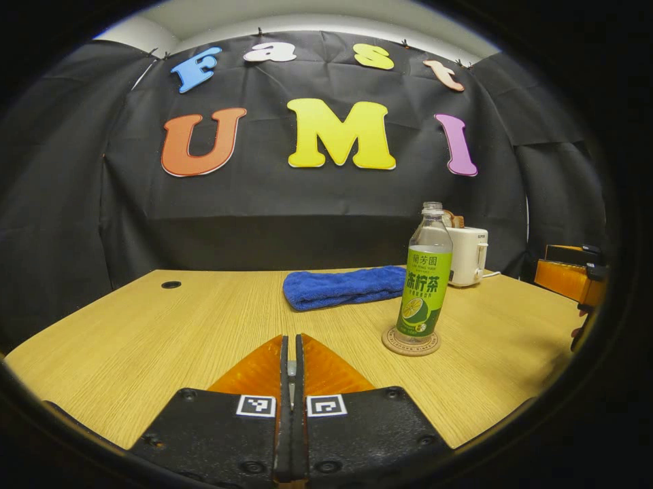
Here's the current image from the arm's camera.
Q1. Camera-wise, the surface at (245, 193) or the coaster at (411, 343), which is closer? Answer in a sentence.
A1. The coaster at (411, 343) sits closer.

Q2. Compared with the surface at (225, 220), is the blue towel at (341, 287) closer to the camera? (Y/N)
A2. Y

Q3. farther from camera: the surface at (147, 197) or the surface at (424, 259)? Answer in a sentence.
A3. It would be the surface at (147, 197).

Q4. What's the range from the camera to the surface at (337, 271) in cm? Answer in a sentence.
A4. The depth is 63.0 cm.

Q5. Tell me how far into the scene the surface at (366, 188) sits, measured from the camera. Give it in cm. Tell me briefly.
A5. 63.3 cm.

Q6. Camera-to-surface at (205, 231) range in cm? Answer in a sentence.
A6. The camera is 57.3 cm from the surface at (205, 231).

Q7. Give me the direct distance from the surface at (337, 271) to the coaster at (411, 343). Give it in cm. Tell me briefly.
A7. Approximately 39.6 cm.

